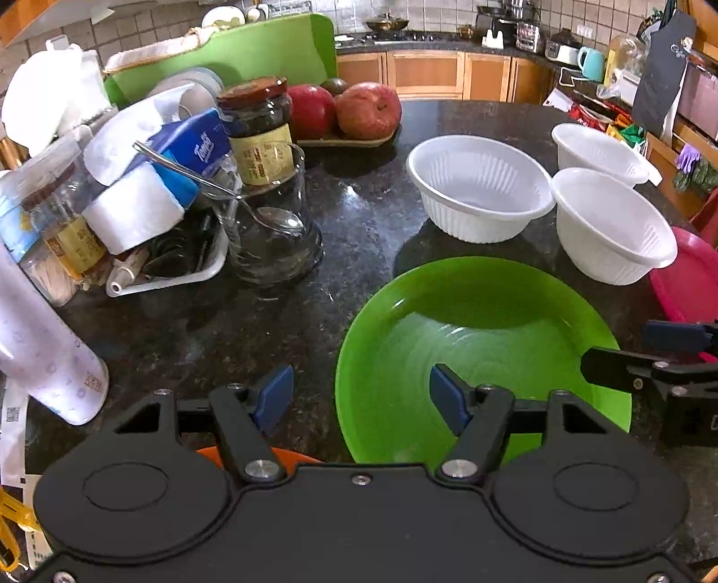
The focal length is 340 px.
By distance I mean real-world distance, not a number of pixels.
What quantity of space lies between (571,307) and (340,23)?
2.885 metres

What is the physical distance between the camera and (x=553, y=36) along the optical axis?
152.2cm

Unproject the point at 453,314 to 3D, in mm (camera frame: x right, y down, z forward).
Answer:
(60, 15, 221)

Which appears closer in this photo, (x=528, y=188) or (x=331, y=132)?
(x=528, y=188)

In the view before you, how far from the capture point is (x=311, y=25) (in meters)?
0.377

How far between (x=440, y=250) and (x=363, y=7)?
2.824m

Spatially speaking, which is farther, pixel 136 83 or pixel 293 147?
pixel 136 83

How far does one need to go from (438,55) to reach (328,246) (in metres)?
2.371

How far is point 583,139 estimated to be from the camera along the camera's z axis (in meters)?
0.319

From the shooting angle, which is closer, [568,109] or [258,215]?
[258,215]

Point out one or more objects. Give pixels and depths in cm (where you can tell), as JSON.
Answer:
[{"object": "round green plastic plate", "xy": [485, 354], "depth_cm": 20.1}, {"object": "dark stone table", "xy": [216, 328], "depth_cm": 23.1}, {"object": "orange plate", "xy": [290, 457]}]

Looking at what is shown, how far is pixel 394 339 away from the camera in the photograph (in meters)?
0.211

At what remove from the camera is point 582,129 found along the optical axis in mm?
314

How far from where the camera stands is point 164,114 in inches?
10.52

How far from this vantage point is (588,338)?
18.9 centimetres

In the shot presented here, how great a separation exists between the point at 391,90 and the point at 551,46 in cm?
224.4

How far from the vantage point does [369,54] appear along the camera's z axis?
1.871m

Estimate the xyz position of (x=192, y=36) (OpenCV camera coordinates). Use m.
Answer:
(-0.252, -0.378, 0.339)
